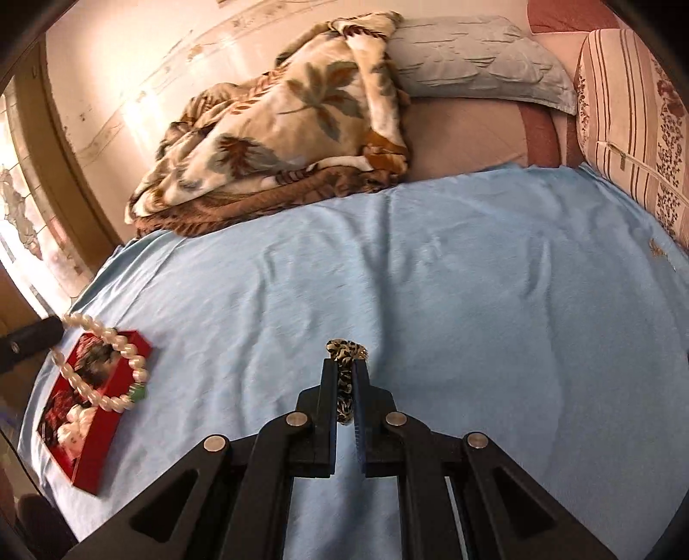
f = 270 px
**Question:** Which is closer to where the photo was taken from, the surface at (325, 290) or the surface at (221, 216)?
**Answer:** The surface at (325, 290).

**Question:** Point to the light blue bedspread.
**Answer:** (430, 279)

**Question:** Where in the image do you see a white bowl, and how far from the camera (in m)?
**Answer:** I don't see a white bowl.

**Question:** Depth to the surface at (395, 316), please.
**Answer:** 0.224 m.

